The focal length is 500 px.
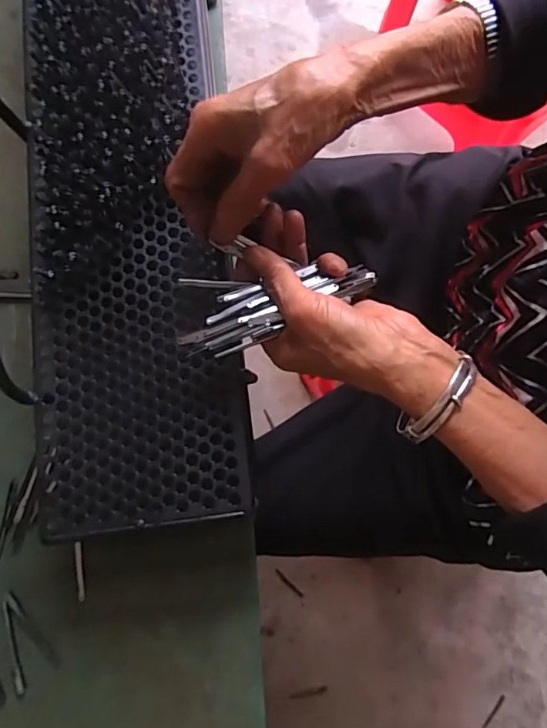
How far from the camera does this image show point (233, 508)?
34.3cm

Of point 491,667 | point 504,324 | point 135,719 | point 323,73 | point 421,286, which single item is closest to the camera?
point 323,73

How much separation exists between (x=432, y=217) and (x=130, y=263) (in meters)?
0.29

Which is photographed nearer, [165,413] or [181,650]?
[165,413]

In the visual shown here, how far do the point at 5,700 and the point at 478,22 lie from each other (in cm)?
57.7

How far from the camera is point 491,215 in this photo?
15.62 inches

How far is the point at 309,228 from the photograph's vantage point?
50.5cm

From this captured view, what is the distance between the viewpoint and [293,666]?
942mm

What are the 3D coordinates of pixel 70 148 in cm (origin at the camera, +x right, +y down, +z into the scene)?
(-14.5, -15.8, 35.4)

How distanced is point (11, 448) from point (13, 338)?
0.293 feet

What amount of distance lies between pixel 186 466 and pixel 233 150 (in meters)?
0.21

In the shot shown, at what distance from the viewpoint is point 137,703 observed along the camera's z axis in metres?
0.41

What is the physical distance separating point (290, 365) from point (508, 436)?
13.5 cm

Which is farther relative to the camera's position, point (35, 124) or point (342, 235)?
point (342, 235)

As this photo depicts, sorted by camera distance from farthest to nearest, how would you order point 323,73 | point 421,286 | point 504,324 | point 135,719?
point 421,286
point 135,719
point 504,324
point 323,73

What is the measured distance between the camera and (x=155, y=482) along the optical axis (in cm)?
34.9

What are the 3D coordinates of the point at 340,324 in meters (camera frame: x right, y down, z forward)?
(0.040, -0.025, 0.283)

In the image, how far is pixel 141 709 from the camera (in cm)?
40.6

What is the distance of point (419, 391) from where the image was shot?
0.28 m

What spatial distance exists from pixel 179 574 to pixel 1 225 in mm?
331

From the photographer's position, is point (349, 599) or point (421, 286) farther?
point (349, 599)

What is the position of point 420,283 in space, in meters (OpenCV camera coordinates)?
(0.146, -0.082, 0.473)

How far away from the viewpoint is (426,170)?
0.47 metres
